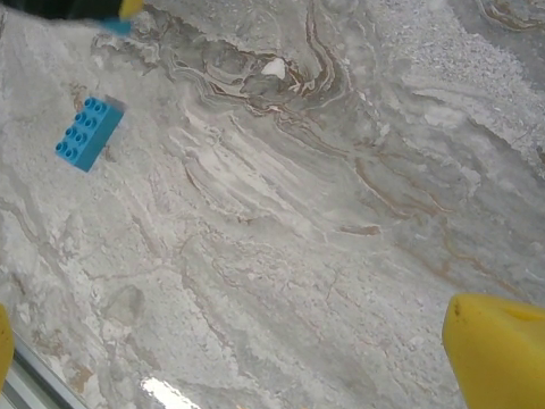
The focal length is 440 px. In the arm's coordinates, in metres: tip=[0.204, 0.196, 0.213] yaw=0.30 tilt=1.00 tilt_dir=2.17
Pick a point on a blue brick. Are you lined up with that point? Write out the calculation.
Blue brick: pixel (86, 139)
Where the gripper would land if lowered straight down: (375, 359)
Gap right in the image: about -0.215 m
Gap up in the image: about 0.187 m
Image right, in the arm's axes = (cos(yaw), sin(yaw)) = (cos(0.30), sin(0.30)) = (0.955, 0.296)
Image up, in the arm's axes = (-sin(yaw), cos(yaw)) = (-0.296, 0.955)
Move = gap right * image right + gap up * image up = -0.215 * (0.955, 0.296) + 0.187 * (-0.296, 0.955) = (-0.261, 0.115) m
Target = tip + move = (0.204, 0.196) + (-0.261, 0.115) = (-0.057, 0.311) m
Length of the move = sqrt((-0.261)^2 + 0.115^2) = 0.285 m
Lined up (within 0.02 m)? 0.285 >= 0.02, so no
